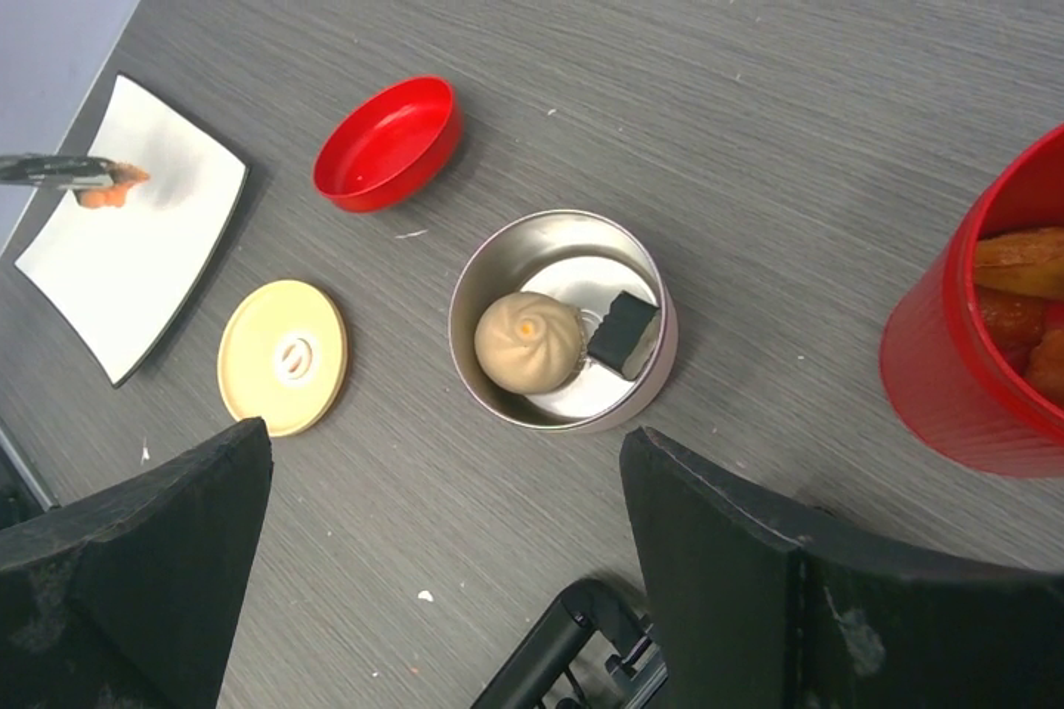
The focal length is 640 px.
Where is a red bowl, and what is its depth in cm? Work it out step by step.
Location: (387, 148)
Endpoints: (324, 196), (454, 98)
Size in the image = sqrt((454 - 324)**2 + (196 - 98)**2) = 163 px
Physical size ~ 11.0 cm
Distance from the camera = focal length * physical size / size in the image = 640 * 11.0 / 163 = 43.2 cm
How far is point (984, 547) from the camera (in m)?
0.289
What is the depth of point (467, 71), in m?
0.449
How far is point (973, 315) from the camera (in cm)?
18.0
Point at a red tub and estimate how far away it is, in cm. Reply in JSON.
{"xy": [967, 405], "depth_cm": 21.7}
